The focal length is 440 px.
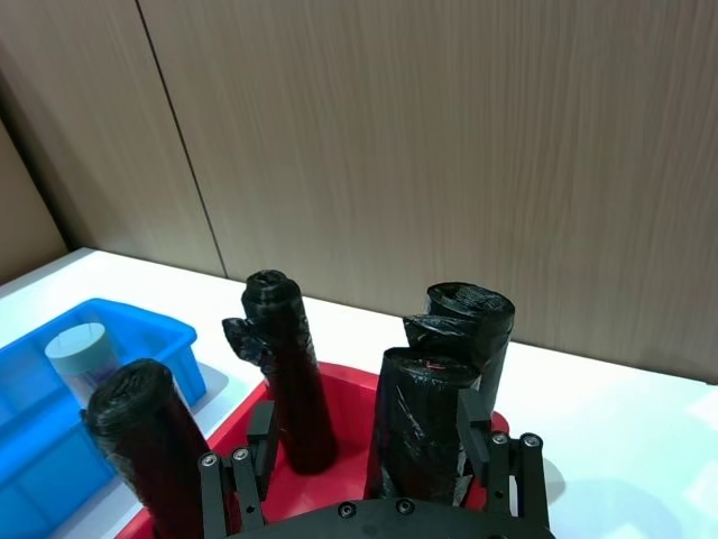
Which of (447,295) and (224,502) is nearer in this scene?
(224,502)

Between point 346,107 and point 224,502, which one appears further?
point 346,107

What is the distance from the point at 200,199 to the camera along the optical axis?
583 millimetres

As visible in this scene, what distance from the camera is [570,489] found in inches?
12.03

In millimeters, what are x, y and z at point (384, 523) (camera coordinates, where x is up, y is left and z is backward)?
(-63, -7, -109)

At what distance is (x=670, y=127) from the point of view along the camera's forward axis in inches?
11.61

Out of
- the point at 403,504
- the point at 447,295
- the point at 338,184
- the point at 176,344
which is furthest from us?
the point at 338,184

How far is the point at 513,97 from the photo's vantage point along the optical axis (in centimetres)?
33.5

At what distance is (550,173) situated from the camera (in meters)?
0.349

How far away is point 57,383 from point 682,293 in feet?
1.946

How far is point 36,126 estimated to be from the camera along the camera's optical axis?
0.699 metres

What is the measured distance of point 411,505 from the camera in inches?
4.43

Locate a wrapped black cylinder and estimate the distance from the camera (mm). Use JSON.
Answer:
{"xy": [421, 421], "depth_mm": 206}

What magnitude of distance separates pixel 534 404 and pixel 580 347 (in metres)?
0.082

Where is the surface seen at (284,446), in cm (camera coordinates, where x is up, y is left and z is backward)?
(-13.2, 5.4, -32.9)

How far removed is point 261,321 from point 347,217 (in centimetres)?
22.6

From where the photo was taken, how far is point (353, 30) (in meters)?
0.372

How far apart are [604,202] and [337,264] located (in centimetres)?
28.2
